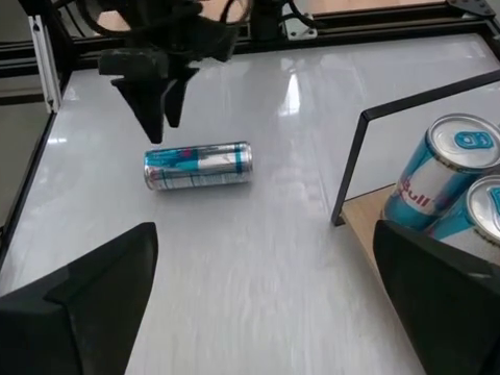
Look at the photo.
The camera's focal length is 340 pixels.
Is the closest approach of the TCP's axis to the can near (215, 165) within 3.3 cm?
No.
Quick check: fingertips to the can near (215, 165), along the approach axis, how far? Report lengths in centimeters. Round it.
Approximately 30 cm.
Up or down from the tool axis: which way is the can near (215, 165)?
Down.
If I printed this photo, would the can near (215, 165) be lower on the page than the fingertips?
No.
